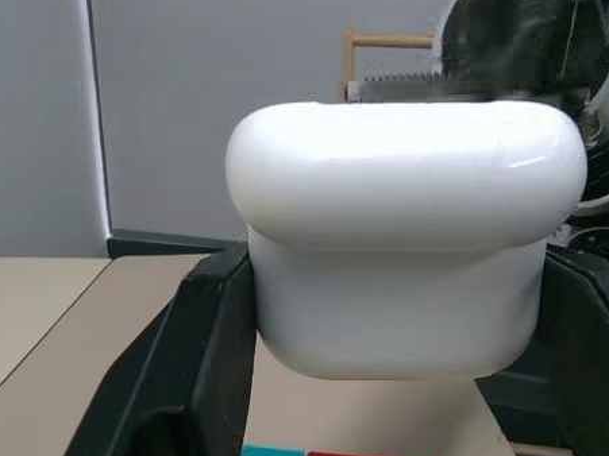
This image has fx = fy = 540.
camera range to the point at [336, 283]: 8.7 centimeters
the small glossy white plastic case at [405, 251] distance from lens: 8.1 centimeters
sensor-to-point at [351, 294] distance: 8.8 centimeters
the point at [474, 159] observed depth: 7.3 centimeters
the point at [327, 304] depth value: 8.8 centimeters
the point at [336, 283] distance from the small glossy white plastic case at [405, 251]: 1.3 centimeters
the point at [430, 180] camera range: 7.3 centimeters
